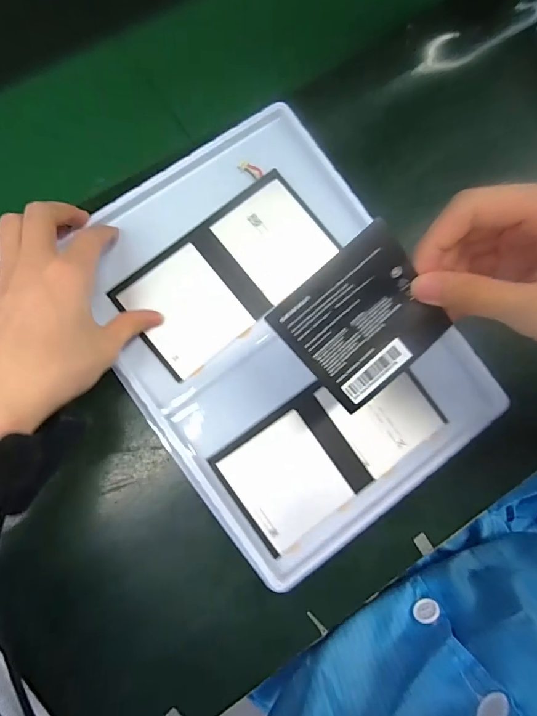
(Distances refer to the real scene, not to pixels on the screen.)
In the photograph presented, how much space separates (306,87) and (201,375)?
28.0cm

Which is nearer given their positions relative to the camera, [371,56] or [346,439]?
[346,439]

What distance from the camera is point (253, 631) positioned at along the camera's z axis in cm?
36.1

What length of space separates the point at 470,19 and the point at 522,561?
0.474 metres

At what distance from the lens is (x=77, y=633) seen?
1.001 feet

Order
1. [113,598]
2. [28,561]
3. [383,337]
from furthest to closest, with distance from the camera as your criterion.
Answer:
[113,598], [28,561], [383,337]

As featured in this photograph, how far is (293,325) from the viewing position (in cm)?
21.4

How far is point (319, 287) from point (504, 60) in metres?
0.357

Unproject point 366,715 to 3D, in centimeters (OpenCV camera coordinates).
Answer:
(6.3, 22.9, 25.4)

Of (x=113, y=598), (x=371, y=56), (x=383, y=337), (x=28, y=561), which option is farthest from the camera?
(x=371, y=56)

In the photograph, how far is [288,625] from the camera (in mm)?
364

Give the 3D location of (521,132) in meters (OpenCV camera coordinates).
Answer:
(0.251, -0.224, 0.393)

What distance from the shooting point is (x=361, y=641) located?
299 mm

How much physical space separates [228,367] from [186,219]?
0.417 ft

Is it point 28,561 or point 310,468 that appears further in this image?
point 310,468

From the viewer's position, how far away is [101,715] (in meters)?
0.295

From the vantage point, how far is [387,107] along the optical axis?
1.184 feet

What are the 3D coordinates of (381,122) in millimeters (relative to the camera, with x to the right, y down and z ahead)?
(103, -214, 361)

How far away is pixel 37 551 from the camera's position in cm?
29.8

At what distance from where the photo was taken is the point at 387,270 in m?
0.212

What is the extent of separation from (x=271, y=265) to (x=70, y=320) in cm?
16.1

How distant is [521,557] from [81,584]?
35.5cm

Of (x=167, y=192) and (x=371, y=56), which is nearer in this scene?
(x=167, y=192)
